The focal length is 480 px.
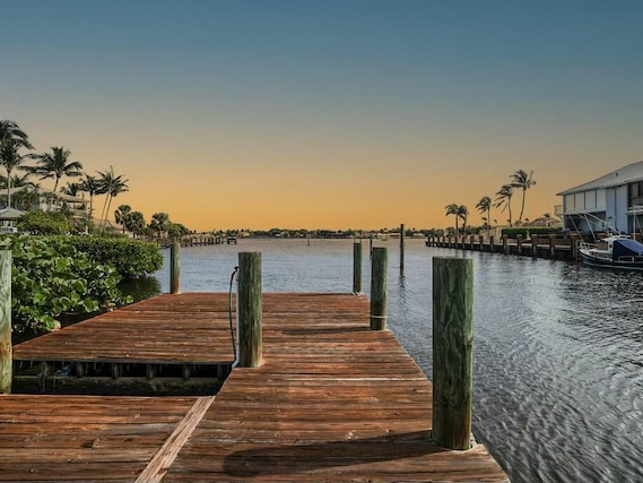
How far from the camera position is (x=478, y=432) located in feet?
21.4

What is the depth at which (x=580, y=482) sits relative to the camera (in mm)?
5271

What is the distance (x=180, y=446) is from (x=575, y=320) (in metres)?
14.1

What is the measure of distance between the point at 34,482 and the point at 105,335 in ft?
16.3

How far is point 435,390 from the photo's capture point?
3.73 meters

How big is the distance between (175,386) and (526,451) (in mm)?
4689

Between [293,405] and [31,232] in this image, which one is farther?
[31,232]

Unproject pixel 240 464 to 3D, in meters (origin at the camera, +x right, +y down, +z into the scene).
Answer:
(-0.57, 1.55, 3.38)

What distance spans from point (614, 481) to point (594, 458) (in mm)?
490

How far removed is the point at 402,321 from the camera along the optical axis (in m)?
14.8

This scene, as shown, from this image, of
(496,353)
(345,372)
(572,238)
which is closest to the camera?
(345,372)

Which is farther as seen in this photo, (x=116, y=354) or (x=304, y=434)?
(x=116, y=354)

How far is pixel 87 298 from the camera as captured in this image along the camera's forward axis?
13.8 metres

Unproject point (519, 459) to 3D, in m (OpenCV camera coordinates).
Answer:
(2.37, 2.62, 5.82)

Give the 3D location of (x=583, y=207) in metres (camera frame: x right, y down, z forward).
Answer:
(29.80, -3.84, 55.17)

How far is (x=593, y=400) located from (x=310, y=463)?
6.23 metres

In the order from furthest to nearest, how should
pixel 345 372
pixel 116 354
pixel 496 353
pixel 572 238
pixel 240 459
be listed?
pixel 572 238, pixel 496 353, pixel 116 354, pixel 345 372, pixel 240 459

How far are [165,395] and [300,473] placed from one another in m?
4.12

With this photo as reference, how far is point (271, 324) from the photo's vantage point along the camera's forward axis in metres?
8.77

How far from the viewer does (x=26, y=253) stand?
10.7 m

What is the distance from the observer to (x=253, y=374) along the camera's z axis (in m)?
5.49

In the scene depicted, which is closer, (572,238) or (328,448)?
(328,448)

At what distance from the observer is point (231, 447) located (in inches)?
143
